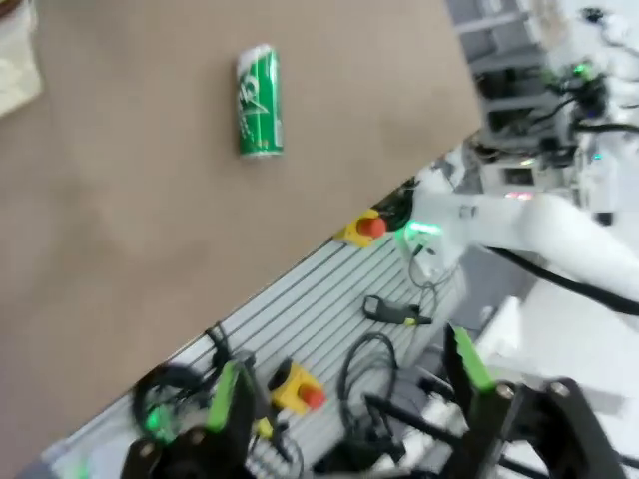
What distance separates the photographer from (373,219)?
0.63 meters

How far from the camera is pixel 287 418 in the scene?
1.998 feet
